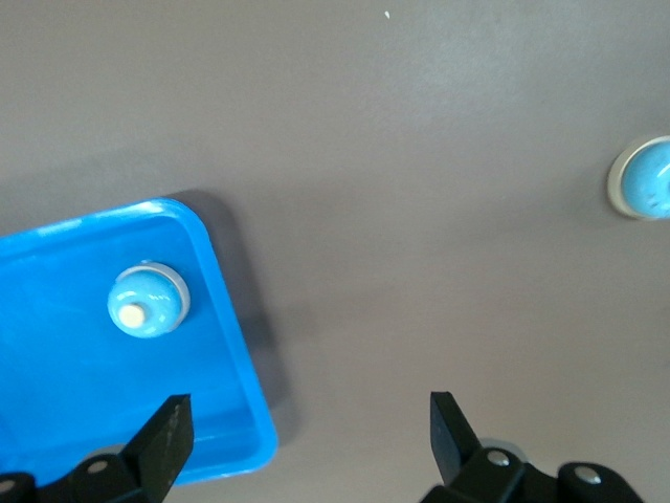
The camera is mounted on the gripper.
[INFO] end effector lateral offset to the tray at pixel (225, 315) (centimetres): 7.9 to the left
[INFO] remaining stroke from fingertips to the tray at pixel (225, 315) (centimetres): 16.8
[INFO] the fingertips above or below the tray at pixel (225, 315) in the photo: below
